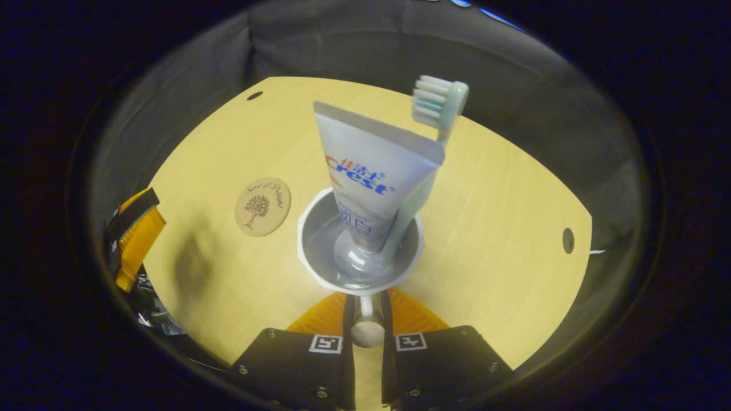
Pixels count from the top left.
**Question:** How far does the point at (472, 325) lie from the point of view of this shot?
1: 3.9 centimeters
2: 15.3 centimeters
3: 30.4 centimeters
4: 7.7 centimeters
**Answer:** 2

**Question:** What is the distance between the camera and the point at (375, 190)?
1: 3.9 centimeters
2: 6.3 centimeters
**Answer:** 2

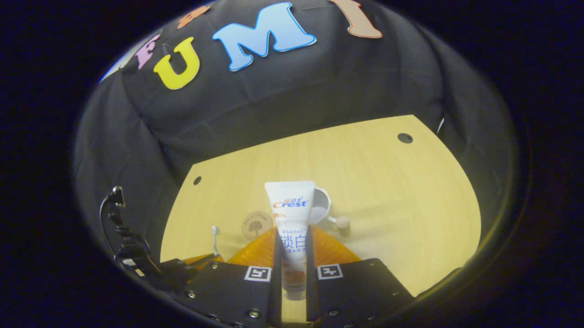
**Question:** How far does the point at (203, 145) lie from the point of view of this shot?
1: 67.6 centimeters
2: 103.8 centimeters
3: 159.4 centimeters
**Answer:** 1

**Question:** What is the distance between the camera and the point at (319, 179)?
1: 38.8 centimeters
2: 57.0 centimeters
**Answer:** 1

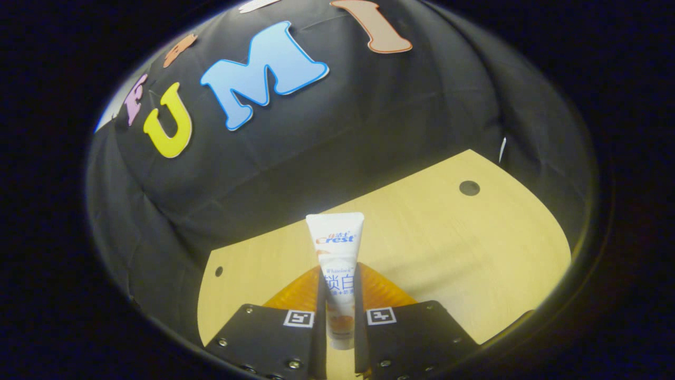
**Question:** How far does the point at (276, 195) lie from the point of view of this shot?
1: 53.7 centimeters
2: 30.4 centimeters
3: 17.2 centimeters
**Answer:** 1

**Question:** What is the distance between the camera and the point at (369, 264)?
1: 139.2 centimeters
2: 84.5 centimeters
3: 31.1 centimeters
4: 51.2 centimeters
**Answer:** 3

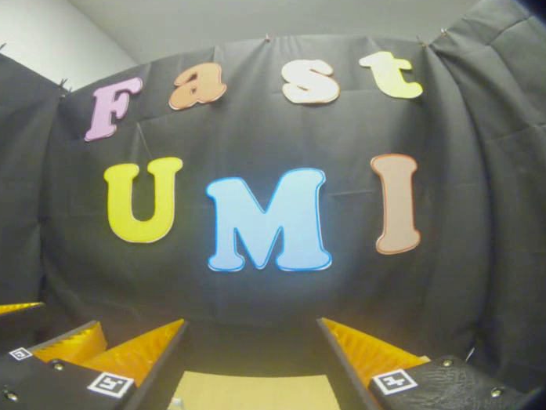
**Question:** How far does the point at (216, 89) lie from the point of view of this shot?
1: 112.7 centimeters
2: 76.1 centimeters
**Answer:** 2

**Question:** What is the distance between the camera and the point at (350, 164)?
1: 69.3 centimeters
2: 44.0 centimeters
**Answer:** 1

